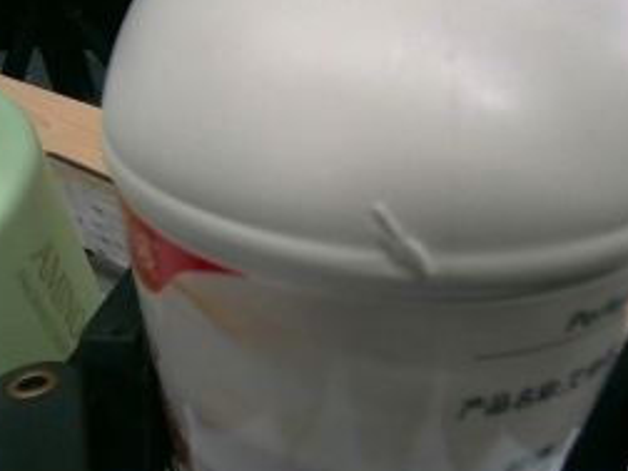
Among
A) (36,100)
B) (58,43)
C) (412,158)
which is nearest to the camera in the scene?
(412,158)

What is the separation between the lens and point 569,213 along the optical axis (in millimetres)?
46

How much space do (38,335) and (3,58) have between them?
1.48 meters

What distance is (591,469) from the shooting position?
7.9 cm

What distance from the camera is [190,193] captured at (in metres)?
0.05

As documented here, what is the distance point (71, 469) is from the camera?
0.05 metres

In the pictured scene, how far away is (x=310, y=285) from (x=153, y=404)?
0.138 feet

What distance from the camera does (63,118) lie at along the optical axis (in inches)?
17.78

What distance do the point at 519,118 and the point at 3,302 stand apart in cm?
10.3

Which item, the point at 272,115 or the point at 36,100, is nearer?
the point at 272,115

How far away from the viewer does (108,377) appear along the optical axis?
7.3 centimetres

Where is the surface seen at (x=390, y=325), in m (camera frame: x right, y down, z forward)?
(0.007, 0.008, 0.048)

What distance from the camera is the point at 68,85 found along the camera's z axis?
4.420 ft

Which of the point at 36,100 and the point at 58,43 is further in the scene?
the point at 58,43

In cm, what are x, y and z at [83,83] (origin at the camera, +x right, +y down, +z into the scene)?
(-58.4, -38.5, 135.3)

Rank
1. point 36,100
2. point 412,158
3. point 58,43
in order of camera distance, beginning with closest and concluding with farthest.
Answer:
point 412,158 → point 36,100 → point 58,43

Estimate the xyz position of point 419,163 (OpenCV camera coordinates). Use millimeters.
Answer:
(8, -6, 44)

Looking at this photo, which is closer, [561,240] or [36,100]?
[561,240]

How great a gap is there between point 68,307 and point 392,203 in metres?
0.11

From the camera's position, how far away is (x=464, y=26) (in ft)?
0.15

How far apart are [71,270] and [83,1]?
4.385 feet

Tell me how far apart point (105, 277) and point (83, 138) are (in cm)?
16.8

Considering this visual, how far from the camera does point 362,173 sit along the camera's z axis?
0.145 ft
